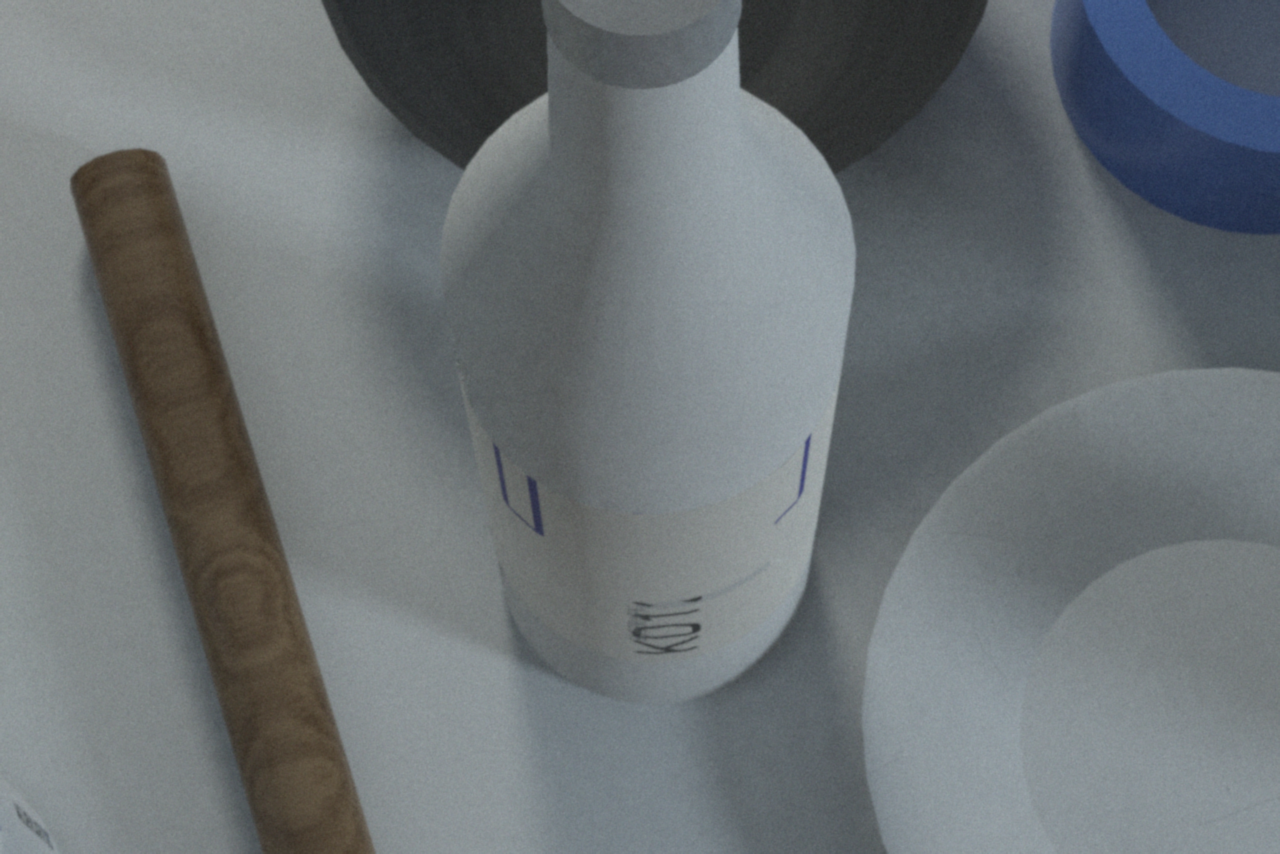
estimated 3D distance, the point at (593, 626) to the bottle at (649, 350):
0.15 m
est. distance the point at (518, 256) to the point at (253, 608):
0.20 m
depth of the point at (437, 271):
0.71 m
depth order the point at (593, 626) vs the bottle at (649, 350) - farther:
the point at (593, 626)
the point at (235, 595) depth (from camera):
0.66 m
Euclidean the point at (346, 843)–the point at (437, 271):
0.15 m
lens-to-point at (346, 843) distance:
0.64 m
